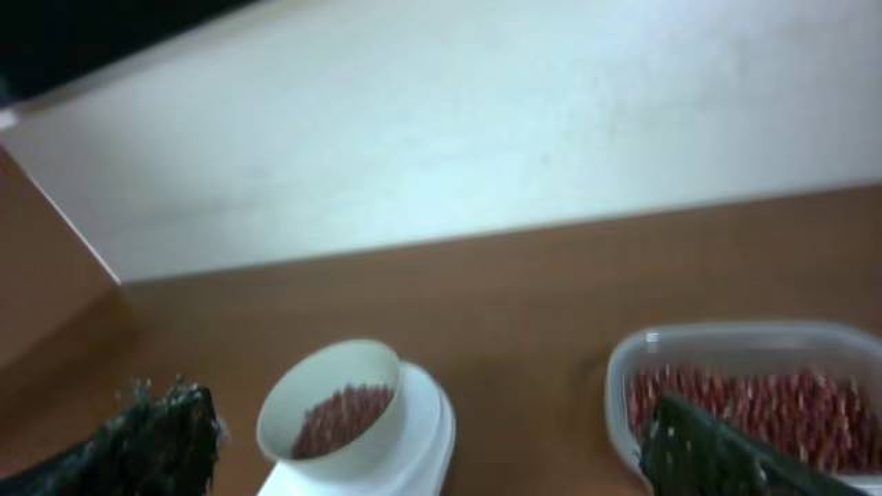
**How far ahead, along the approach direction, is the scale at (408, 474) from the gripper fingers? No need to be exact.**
6 inches

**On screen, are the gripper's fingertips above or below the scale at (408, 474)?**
above

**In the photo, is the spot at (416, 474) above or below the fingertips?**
below

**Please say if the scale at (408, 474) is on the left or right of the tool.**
left

